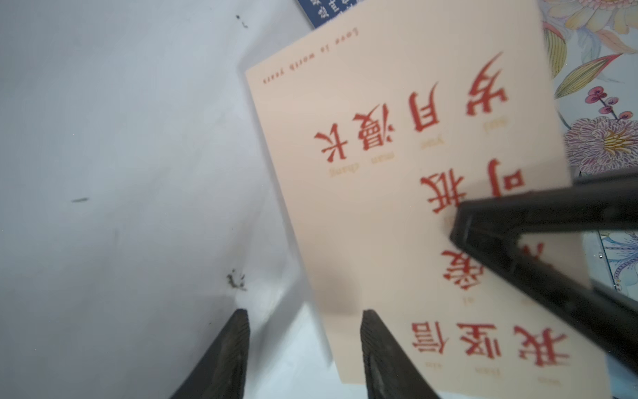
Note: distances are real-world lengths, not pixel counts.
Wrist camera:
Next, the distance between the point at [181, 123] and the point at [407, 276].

10.5 cm.

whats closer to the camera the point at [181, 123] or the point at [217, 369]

The point at [217, 369].

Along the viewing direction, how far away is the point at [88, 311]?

7.5 cm.

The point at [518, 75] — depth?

7.3 cm.

